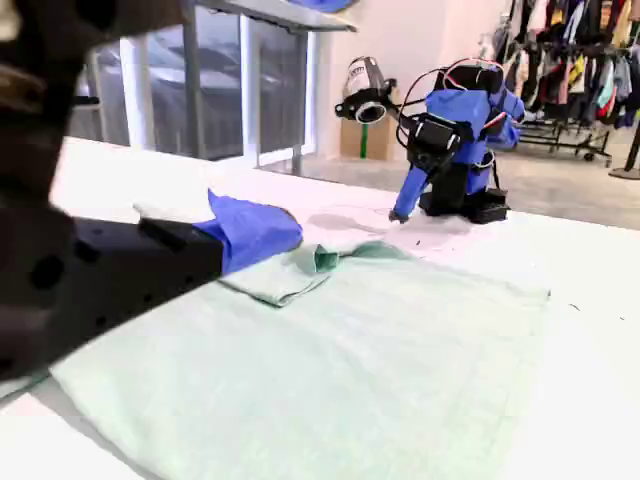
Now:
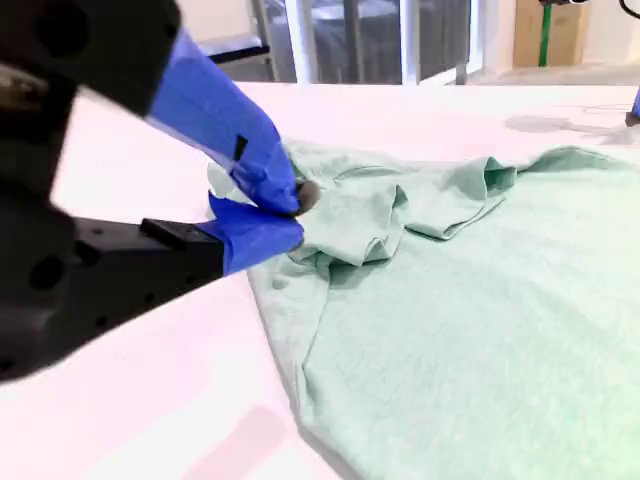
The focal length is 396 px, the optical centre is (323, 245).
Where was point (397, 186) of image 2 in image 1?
hidden
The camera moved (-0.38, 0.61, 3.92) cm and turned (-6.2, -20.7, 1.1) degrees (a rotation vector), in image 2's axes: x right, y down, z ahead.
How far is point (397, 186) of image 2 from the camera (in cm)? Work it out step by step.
Match in image 1: hidden, so can't triangulate
Estimated depth ≈ 16.0 cm
